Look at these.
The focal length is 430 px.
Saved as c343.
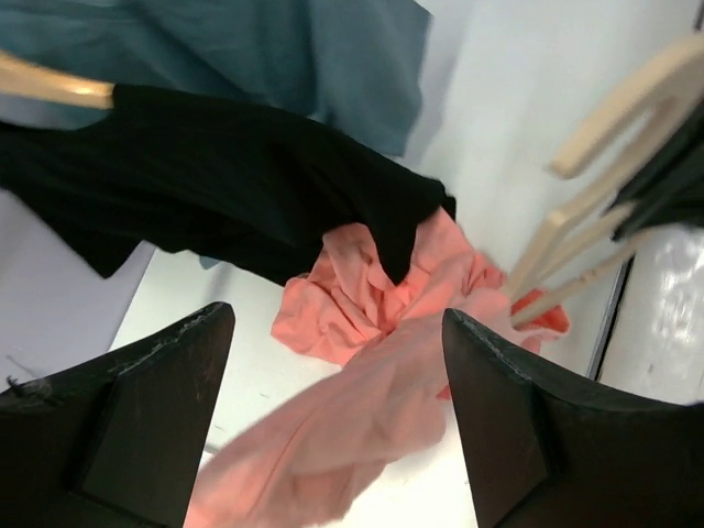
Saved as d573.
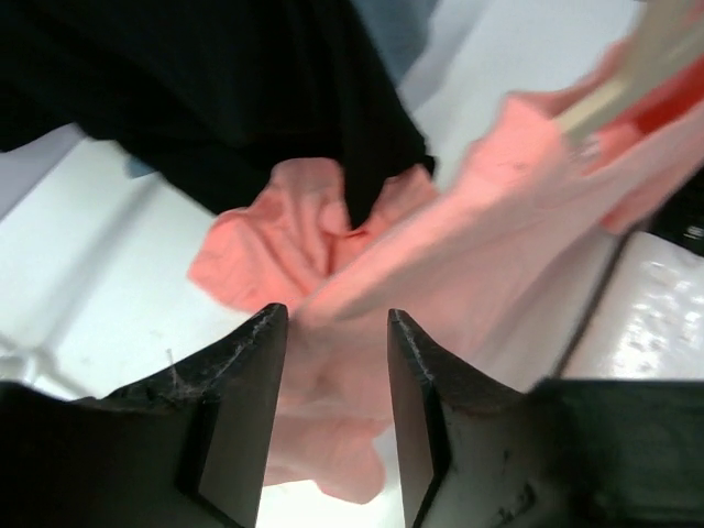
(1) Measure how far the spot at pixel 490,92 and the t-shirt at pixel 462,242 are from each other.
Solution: About 48.7 cm.
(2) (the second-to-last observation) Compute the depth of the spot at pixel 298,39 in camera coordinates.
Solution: About 46.9 cm.
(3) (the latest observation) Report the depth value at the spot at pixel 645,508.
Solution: About 2.9 cm.
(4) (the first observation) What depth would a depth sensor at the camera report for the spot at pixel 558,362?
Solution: About 51.2 cm.
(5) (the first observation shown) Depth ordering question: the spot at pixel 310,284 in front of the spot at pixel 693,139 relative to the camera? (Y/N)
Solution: N.
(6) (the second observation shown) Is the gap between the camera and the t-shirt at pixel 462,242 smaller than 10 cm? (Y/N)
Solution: N.
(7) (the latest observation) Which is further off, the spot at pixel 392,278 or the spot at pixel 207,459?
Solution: The spot at pixel 392,278.
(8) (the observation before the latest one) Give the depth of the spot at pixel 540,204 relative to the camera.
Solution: About 56.8 cm.
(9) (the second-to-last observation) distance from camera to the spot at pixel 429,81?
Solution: About 67.4 cm.
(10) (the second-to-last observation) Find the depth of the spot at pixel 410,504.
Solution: About 52.3 cm.
